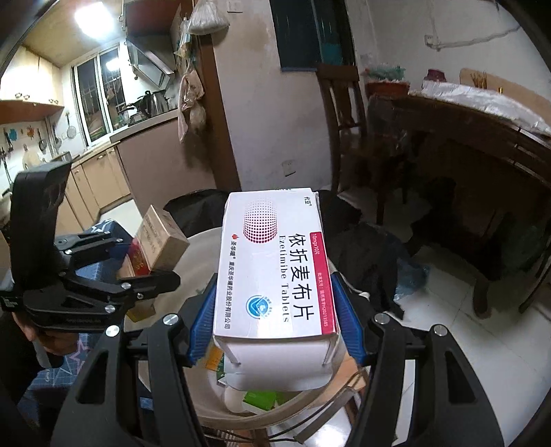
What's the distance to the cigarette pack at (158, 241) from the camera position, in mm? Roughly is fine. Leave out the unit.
145

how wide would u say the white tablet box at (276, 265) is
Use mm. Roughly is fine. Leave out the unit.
59

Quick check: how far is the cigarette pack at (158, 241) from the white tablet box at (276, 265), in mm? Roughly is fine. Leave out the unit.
98

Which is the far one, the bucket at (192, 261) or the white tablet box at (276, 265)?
bucket

